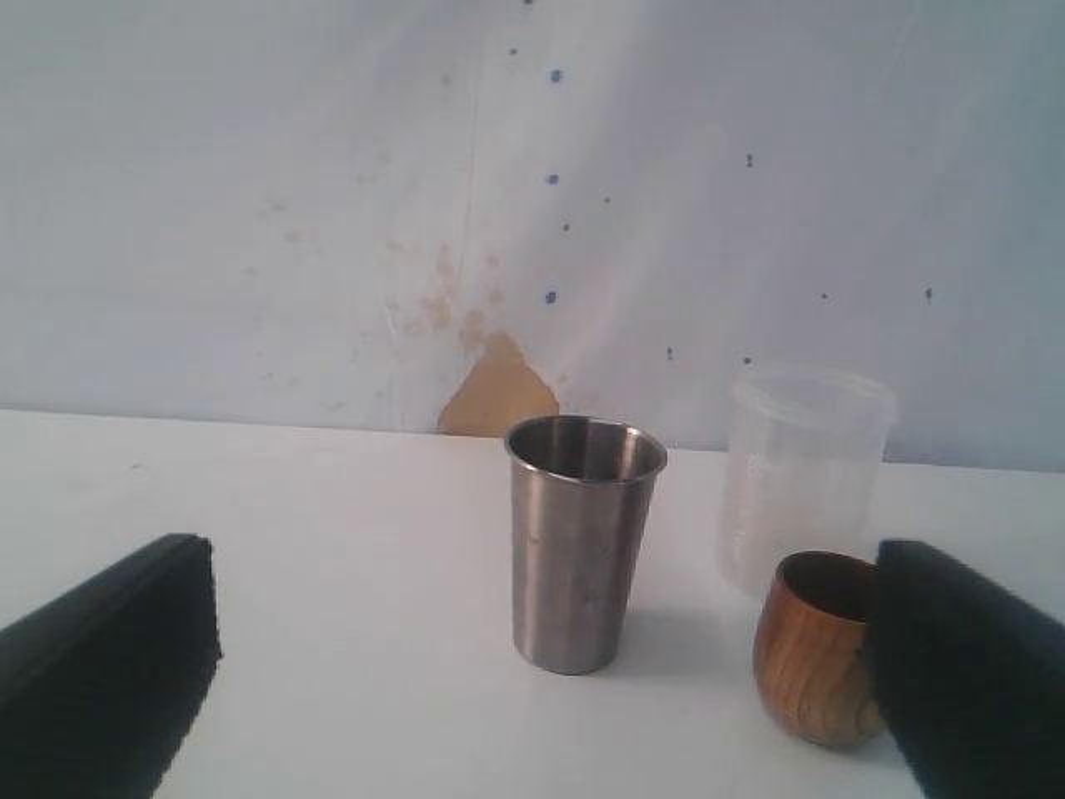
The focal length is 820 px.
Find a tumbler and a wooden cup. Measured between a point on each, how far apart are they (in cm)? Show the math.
Tumbler: pixel (579, 541), depth ~ 41.2 cm
Wooden cup: pixel (812, 650), depth ~ 39.1 cm
Offset in the image plane ~ 11.8 cm
Depth offset = 41.2 - 39.1 = 2.1 cm
Total distance = sqrt(offset in the image plane**2 + depth offset**2) = sqrt(11.8**2 + 2.1**2) = 12.0 cm
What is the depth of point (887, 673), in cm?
11.3
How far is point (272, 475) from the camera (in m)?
0.656
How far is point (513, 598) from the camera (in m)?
0.464
